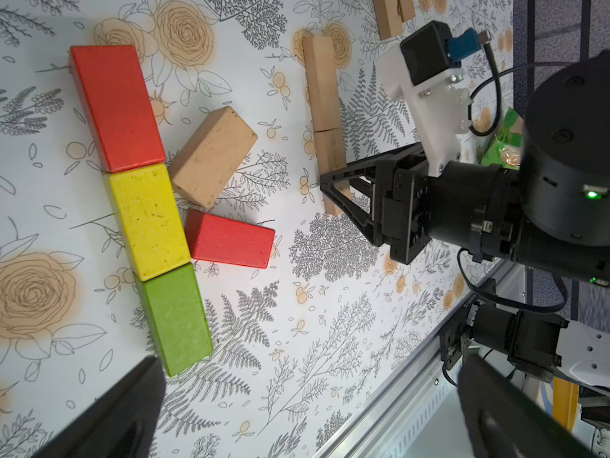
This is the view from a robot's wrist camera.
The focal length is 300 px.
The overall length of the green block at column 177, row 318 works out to 60 mm.
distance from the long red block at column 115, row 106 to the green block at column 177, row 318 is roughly 119 mm
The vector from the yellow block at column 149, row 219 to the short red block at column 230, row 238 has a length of 53 mm.
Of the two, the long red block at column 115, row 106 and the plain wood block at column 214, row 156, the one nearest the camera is the long red block.
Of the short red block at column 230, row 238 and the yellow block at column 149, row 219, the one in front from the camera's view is the yellow block.
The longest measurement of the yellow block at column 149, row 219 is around 58 mm.
